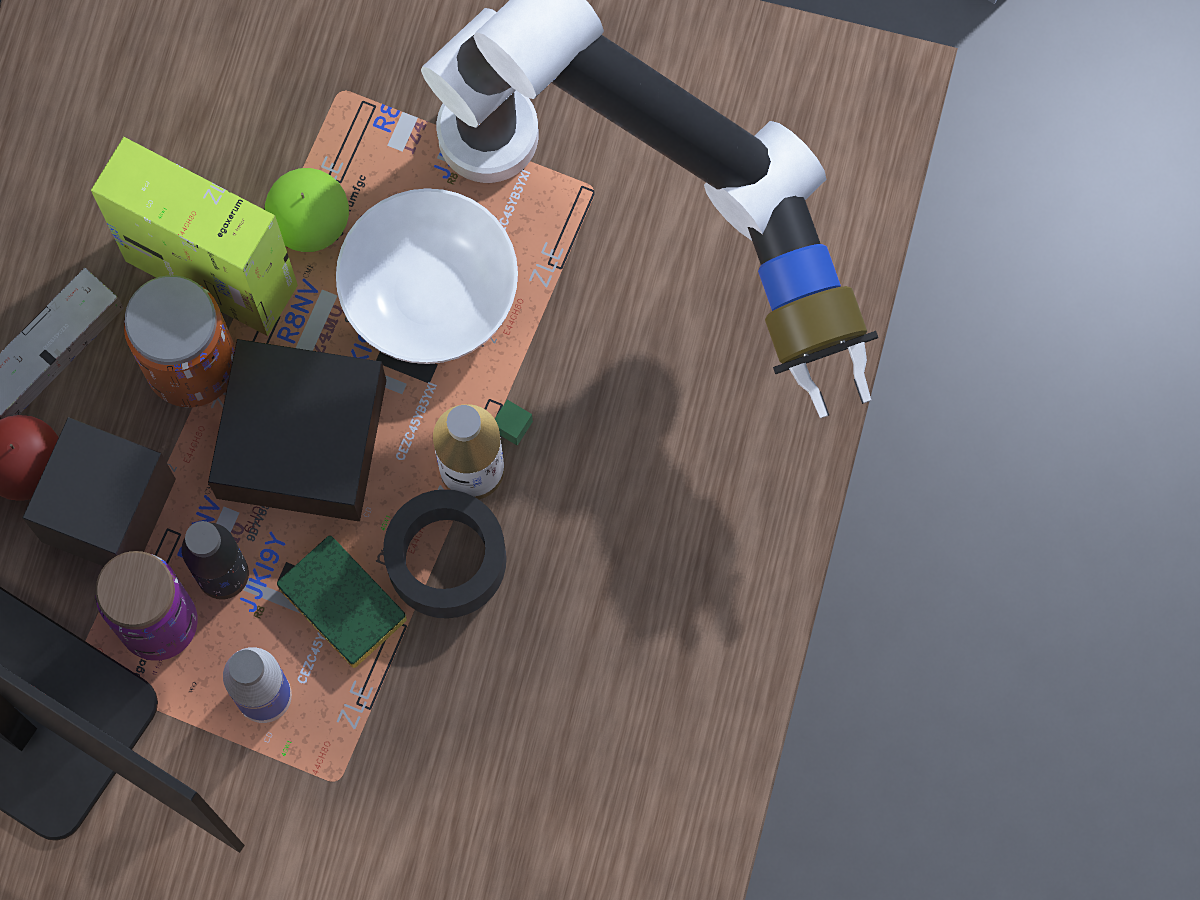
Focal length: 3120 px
Euclidean distance the bottle at (215, 560) to the bowl at (426, 276): 37 cm
the box at (297, 430) camera distance: 287 cm
point (5, 412) depth from viewpoint: 291 cm
